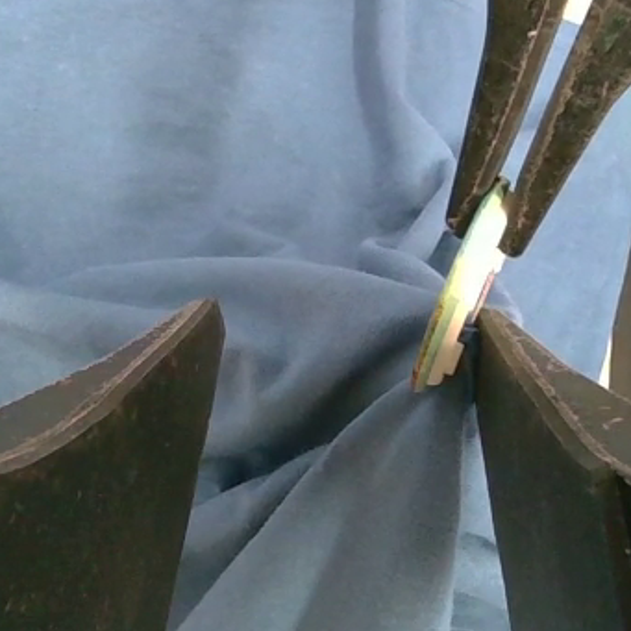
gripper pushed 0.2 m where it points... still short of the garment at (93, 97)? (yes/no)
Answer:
No.
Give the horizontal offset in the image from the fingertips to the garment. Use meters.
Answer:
0.102 m to the left.
